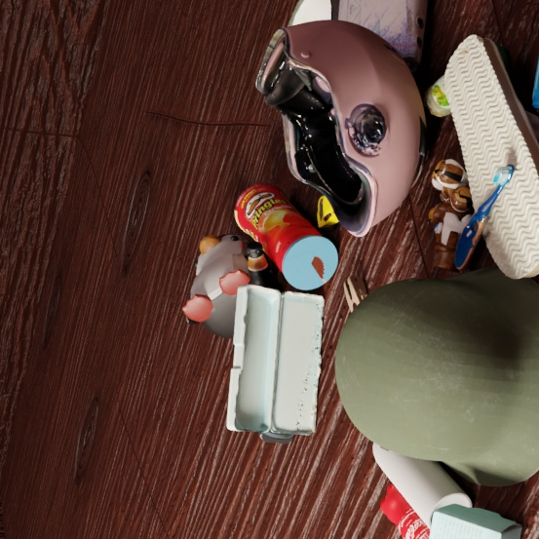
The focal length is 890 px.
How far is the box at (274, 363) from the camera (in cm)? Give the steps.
Edges: (282, 291), (271, 437)
Physical span across the view: about 20.0 cm
Apparent span = sqrt((282 - 271)^2 + (437 - 291)^2) = 146 px
Distance from the camera = focal length * physical span / apparent span = 890 * 20.0 / 146 = 121.9 cm
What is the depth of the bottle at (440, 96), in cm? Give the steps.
Edges: (428, 111), (502, 47)
Physical span across the view: about 10.9 cm
Apparent span = sqrt((502 - 428)^2 + (111 - 47)^2) = 98 px
Distance from the camera = focal length * physical span / apparent span = 890 * 10.9 / 98 = 99.0 cm
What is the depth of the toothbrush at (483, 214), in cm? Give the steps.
Edges: (510, 164), (455, 266)
Physical span across the view: about 11.4 cm
Apparent span = sqrt((510 - 455)^2 + (266 - 164)^2) = 116 px
Distance from the camera = focal length * physical span / apparent span = 890 * 11.4 / 116 = 87.5 cm
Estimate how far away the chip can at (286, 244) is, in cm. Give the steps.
Edges: (240, 193), (328, 281)
Physical span across the view: about 18.2 cm
Apparent span = sqrt((328 - 240)^2 + (281 - 193)^2) = 124 px
Distance from the camera = focal length * physical span / apparent span = 890 * 18.2 / 124 = 130.6 cm
